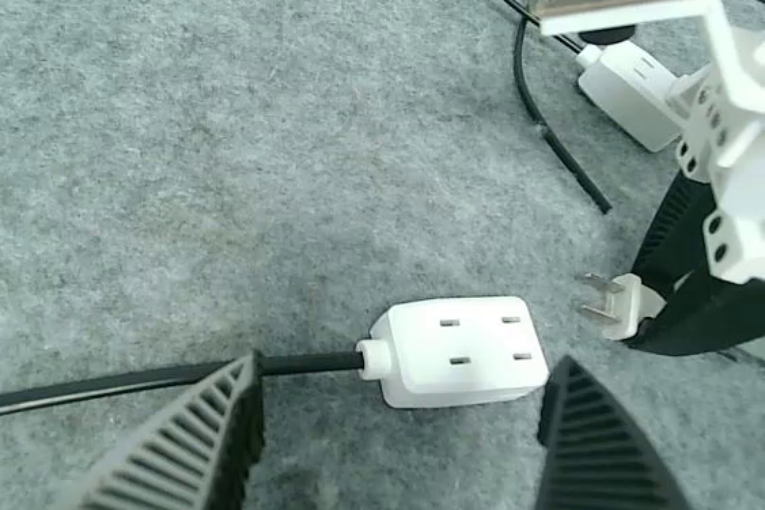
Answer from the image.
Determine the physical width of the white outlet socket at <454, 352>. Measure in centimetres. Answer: 3 cm
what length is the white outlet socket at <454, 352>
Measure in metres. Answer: 0.06 m
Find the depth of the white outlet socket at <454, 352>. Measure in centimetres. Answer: 18 cm
